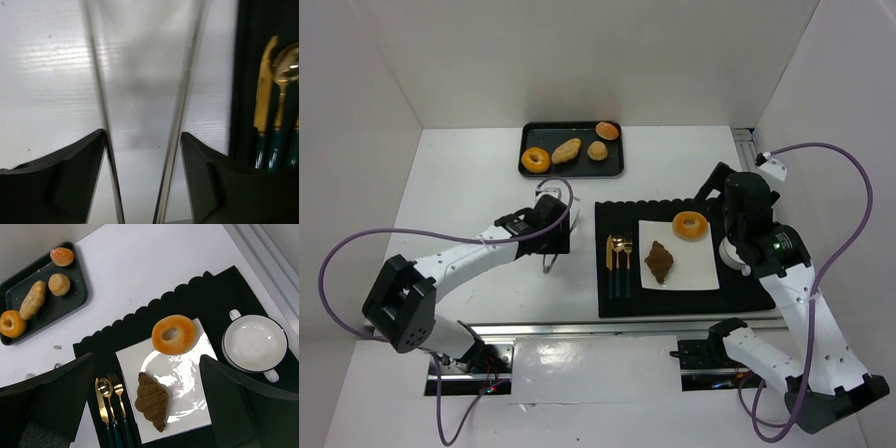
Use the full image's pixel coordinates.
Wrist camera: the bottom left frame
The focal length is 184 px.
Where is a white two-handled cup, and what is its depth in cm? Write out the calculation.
Location: (254, 340)
Edge pixels: (254, 314), (254, 372)
Apparent size = 372 - 314 = 58 px
True size ≈ 10.8 cm
Depth = focal length · true size / apparent size = 184 · 10.8 / 58 = 34.3 cm
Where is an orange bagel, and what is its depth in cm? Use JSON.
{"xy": [174, 334], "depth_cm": 38.9}
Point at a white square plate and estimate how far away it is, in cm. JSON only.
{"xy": [187, 378], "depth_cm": 39.4}
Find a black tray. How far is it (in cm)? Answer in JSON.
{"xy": [77, 294], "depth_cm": 55.0}
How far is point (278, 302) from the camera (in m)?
0.378
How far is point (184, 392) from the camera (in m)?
0.390
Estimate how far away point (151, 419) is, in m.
0.370
